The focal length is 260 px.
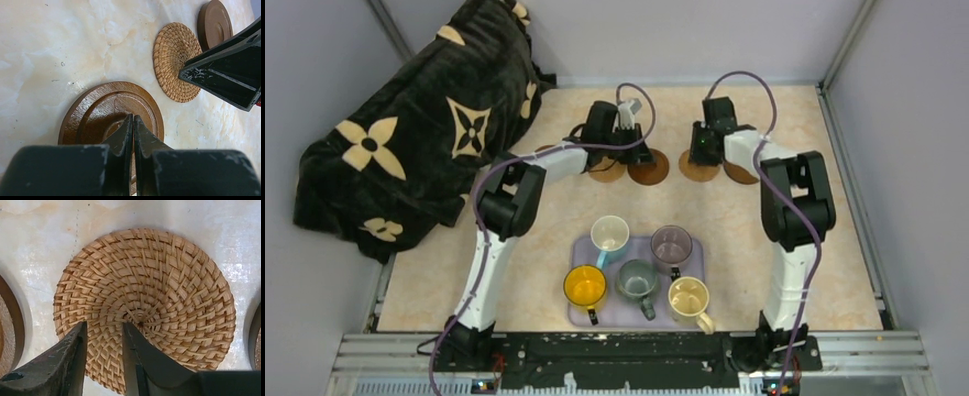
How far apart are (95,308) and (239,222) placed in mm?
92

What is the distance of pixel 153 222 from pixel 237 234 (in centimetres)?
4.4

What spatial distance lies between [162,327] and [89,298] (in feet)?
0.152

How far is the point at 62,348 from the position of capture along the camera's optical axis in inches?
3.76

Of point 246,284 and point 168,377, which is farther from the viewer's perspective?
point 246,284

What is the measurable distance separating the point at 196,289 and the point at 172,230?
1.36 inches

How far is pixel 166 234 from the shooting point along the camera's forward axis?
5.34 inches

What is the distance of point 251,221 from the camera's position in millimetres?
131

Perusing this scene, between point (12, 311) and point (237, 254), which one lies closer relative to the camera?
point (237, 254)

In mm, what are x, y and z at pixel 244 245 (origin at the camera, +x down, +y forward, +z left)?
(-27, 135, -59)

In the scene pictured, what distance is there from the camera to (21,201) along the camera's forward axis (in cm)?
14.5

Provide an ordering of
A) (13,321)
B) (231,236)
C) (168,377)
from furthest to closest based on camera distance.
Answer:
(13,321)
(231,236)
(168,377)

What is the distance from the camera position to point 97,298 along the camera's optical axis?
0.151m

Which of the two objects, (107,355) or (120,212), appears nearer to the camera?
(120,212)

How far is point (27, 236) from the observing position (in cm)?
15.1

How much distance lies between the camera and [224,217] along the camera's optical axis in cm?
13.3

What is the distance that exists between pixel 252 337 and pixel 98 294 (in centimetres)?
8.9

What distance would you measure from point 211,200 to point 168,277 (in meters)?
0.045

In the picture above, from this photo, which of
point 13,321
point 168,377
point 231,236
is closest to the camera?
point 168,377

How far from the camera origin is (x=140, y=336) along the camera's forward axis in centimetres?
11.3

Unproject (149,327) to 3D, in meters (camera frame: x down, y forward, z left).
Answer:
(0.017, 0.152, -0.011)

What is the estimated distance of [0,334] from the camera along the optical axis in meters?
0.165

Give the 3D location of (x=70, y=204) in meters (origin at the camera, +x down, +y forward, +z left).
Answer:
(-0.053, 0.142, 0.035)
